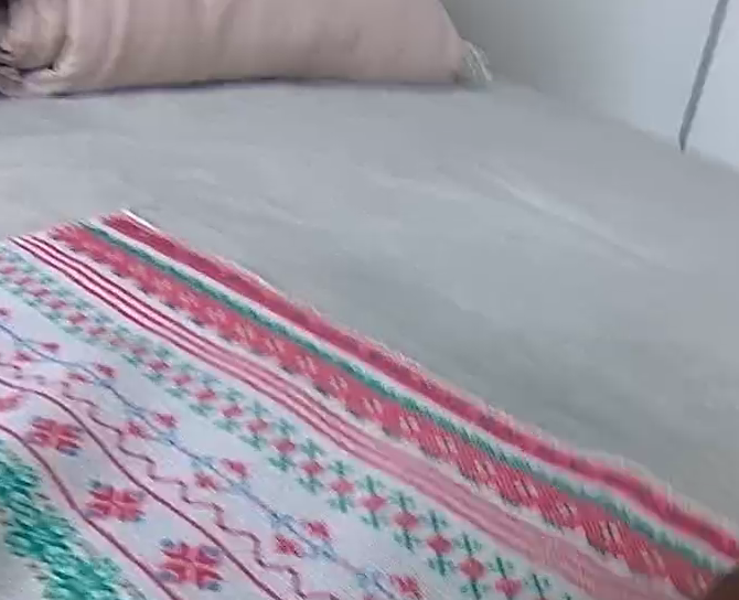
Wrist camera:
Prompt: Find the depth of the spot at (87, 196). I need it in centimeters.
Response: About 37.4 cm

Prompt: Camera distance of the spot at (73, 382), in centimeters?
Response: About 22.1 cm

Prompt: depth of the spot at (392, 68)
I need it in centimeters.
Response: About 85.4 cm

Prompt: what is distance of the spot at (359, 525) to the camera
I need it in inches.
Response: About 7.5 in

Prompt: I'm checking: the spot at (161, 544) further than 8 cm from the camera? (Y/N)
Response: Y

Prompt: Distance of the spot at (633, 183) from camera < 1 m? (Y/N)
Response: Y

